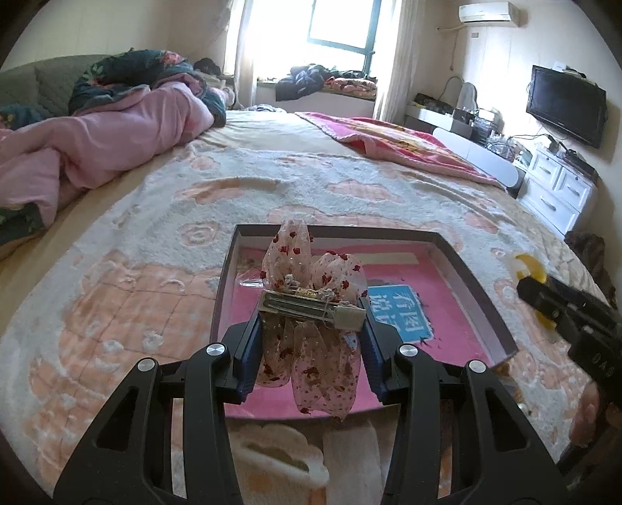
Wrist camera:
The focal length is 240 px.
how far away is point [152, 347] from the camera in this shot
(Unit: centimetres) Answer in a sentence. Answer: Looking through the camera, point [152, 347] is about 17.9 cm away.
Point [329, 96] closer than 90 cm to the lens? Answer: no
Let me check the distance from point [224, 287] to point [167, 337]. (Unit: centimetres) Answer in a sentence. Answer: Point [167, 337] lies at a distance from point [224, 287] of about 7.9 cm.
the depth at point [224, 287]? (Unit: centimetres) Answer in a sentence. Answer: From where the picture was taken, point [224, 287] is about 21.7 cm away.
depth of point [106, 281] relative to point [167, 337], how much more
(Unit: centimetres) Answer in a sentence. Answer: The depth of point [106, 281] minus the depth of point [167, 337] comes out to 3.2 cm.
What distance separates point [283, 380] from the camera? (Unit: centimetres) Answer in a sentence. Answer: From the viewpoint of this photo, point [283, 380] is 9.6 cm away.
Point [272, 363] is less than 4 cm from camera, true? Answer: no
